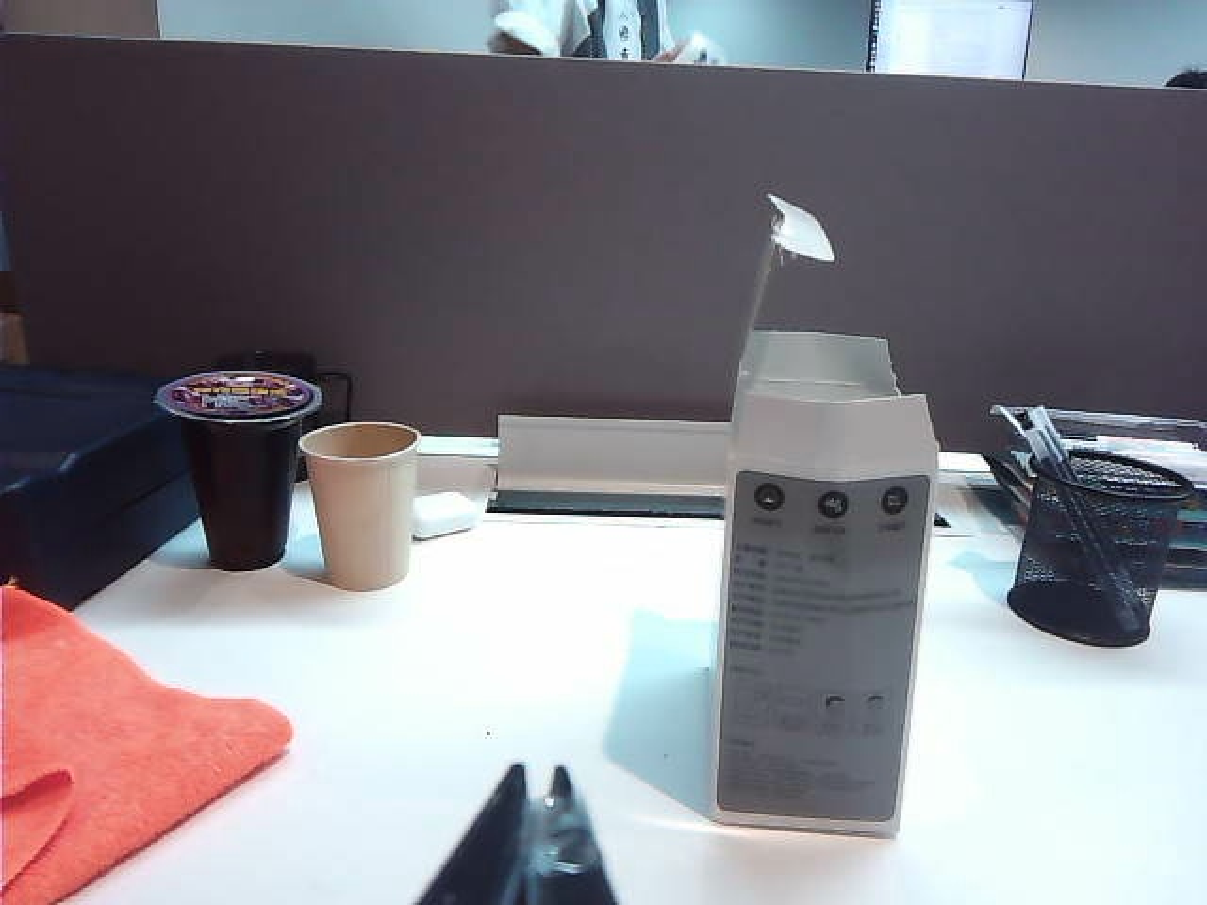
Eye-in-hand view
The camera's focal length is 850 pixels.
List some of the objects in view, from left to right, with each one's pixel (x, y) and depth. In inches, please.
1. black box: [95, 477], 20.4 in
2. orange cloth: [100, 758], 14.8 in
3. black sealed cup: [242, 430], 20.2 in
4. black mug: [304, 366], 29.2 in
5. beige paper cup: [363, 476], 20.2 in
6. white plastic object: [442, 513], 25.0 in
7. monitor: [974, 38], 144.6 in
8. black mesh pen holder: [1094, 551], 20.4 in

